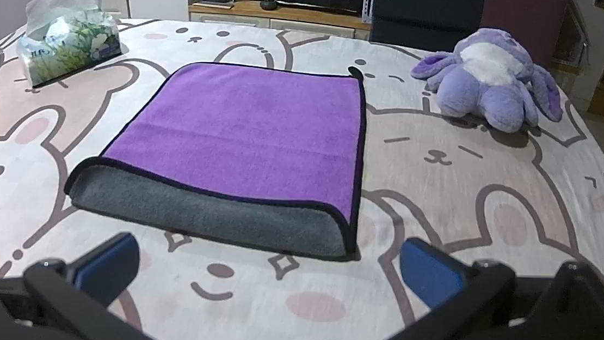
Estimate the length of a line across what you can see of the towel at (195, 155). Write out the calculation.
True size ≈ 30.8 cm
Opposite edges: (103, 150), (363, 165)
Size in pixels = √((363 - 103)² + (165 - 150)²) = 260 px
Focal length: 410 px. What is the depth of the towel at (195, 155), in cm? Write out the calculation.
Depth = focal length · true size / size in pixels = 410 · 30.8 / 260 = 48.6 cm
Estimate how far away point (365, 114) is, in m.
0.538
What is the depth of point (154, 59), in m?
0.661
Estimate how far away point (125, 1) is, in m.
2.414
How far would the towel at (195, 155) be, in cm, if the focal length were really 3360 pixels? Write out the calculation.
Depth = focal length · true size / size in pixels = 3360 · 30.8 / 260 = 398.0 cm
